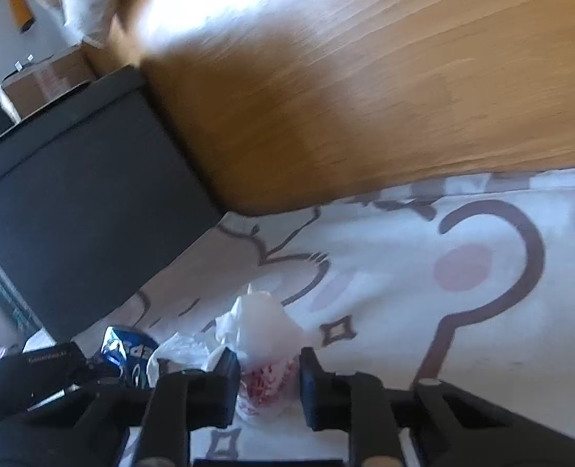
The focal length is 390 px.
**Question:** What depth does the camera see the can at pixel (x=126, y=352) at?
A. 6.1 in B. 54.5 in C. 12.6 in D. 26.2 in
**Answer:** C

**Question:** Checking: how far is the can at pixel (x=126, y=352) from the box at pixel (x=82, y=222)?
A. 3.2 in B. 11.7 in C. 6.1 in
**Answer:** B

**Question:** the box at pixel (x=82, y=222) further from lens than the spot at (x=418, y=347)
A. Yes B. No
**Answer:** A

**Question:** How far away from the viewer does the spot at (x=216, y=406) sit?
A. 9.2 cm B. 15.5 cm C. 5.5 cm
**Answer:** A

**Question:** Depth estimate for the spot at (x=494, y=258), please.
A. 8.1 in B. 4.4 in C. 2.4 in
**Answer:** A

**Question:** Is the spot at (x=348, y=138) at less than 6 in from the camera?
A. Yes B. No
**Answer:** B

